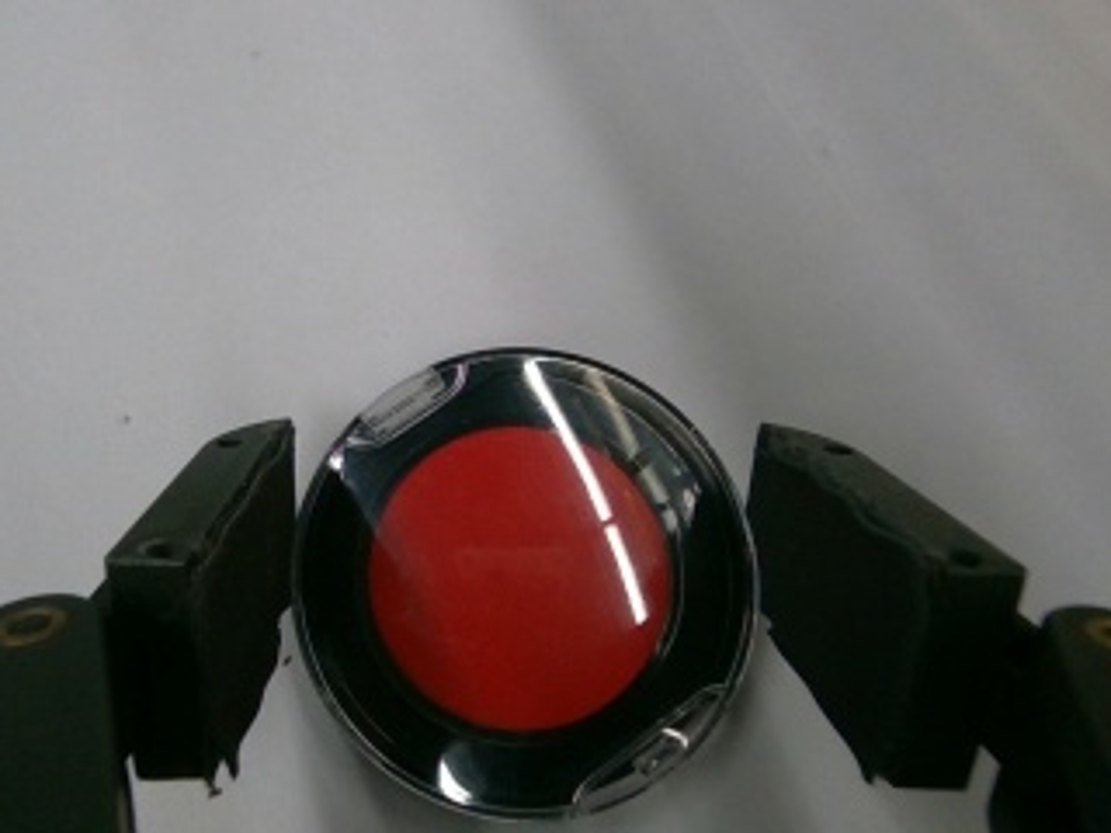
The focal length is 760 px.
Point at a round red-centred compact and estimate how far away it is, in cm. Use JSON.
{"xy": [525, 581], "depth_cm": 8.3}
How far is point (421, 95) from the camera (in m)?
0.136
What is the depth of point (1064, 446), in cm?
11.1
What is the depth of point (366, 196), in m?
0.130
